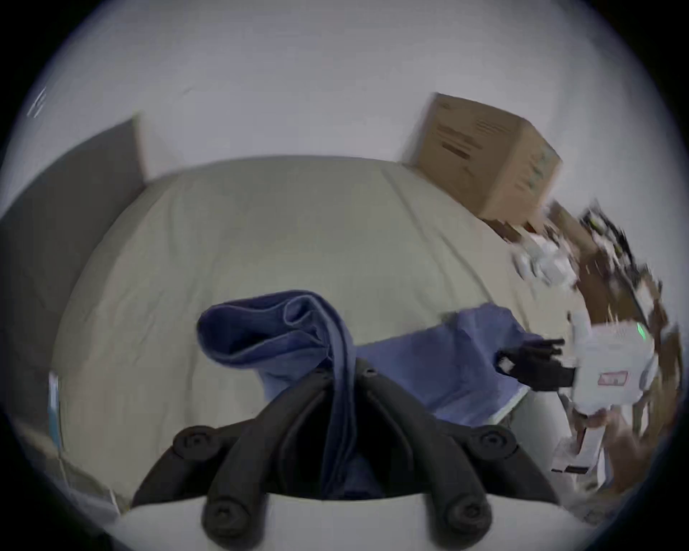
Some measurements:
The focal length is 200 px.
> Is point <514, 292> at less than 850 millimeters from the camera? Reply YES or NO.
YES.
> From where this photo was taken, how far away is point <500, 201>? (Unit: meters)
About 0.67 meters.
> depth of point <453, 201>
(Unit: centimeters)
About 80 centimeters.
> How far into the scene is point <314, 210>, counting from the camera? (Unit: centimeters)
About 55 centimeters.
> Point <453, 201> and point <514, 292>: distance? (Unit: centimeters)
About 53 centimeters.
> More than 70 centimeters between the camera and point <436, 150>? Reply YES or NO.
YES.
